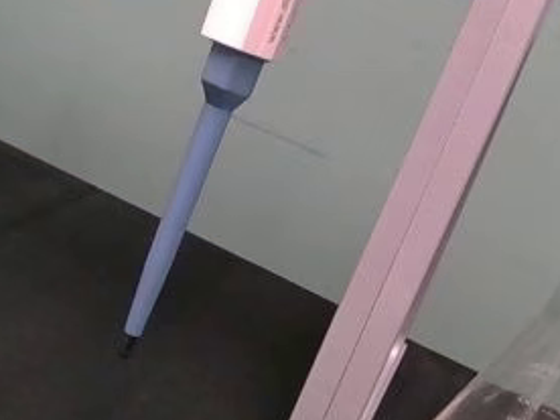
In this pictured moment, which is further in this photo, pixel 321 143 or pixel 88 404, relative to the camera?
pixel 321 143

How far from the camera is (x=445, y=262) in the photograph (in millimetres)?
704

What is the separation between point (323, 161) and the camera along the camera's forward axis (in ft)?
2.340

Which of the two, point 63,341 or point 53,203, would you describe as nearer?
point 63,341

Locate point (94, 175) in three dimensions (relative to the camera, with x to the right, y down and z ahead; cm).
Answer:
(-18.5, -3.5, 82.5)

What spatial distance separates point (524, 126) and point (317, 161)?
184 mm

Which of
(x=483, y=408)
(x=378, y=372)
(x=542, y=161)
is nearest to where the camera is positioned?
(x=378, y=372)

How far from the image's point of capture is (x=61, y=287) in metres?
0.394

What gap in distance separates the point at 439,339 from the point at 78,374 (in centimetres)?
45.4

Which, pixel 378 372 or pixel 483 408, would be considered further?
pixel 483 408

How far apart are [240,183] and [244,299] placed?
1.111 feet

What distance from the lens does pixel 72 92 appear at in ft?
2.633

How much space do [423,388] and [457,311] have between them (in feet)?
1.070

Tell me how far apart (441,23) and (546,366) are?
42.3 cm

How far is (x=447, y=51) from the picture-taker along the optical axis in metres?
0.637

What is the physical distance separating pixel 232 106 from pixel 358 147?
453 millimetres

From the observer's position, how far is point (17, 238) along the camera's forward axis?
0.420 m

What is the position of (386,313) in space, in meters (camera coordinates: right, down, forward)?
(0.034, 0.033, 0.255)

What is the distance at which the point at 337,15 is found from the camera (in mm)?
667

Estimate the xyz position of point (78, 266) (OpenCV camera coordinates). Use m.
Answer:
(-0.101, 0.029, 0.413)

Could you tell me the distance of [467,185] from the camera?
0.816 feet

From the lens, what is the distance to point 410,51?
0.650 metres

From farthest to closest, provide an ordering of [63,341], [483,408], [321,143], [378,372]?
[321,143]
[63,341]
[483,408]
[378,372]
